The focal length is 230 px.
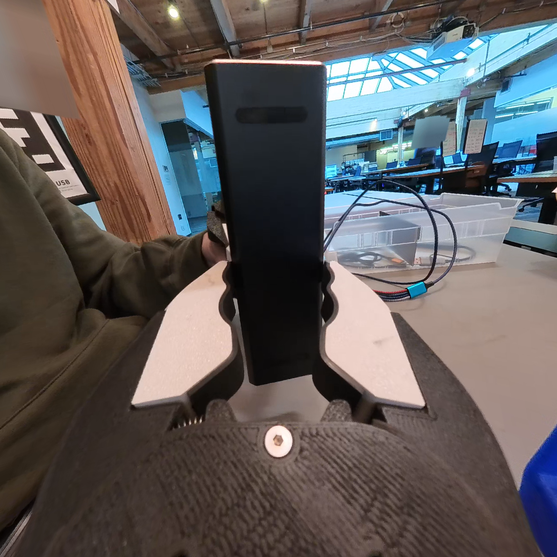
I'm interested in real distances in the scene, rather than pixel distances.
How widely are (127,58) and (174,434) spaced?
5.703 meters

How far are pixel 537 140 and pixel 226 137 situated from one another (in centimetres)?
493.7

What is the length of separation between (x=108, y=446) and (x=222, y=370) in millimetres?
29

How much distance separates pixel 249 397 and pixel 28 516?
0.179m

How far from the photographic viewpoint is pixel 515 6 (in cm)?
382.1

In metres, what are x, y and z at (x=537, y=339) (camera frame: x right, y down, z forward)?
(0.251, 0.059, 0.226)

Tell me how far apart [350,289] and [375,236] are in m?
0.328

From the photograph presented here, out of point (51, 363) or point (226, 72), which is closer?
point (226, 72)

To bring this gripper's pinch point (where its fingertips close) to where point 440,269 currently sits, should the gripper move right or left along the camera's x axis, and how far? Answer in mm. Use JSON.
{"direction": "right", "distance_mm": 281}

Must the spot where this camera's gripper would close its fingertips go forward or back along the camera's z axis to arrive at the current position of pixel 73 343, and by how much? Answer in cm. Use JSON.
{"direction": "forward", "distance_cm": 12.7}

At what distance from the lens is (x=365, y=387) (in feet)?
0.213

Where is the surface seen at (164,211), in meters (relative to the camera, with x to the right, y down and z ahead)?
(-0.444, -0.261, 0.907)

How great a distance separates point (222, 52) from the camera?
4.290m

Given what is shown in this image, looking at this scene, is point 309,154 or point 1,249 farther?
point 1,249

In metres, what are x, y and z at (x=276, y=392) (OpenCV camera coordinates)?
(-0.001, 0.102, 0.209)

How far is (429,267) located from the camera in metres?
0.413

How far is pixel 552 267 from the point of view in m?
0.355

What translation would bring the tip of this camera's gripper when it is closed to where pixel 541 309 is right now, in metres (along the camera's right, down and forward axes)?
(0.303, 0.043, 0.124)

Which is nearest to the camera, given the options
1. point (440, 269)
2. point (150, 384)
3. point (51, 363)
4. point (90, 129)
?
point (150, 384)

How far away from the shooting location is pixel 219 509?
0.041 metres

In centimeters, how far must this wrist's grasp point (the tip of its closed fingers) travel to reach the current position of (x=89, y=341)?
25.1

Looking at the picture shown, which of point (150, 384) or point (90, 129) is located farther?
point (90, 129)

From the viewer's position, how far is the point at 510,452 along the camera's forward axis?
0.144m

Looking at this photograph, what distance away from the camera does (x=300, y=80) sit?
0.093m

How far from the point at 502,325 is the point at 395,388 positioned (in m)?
0.281

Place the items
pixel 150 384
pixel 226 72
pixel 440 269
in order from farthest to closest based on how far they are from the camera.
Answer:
pixel 440 269
pixel 226 72
pixel 150 384

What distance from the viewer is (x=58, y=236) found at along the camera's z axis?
0.335 m
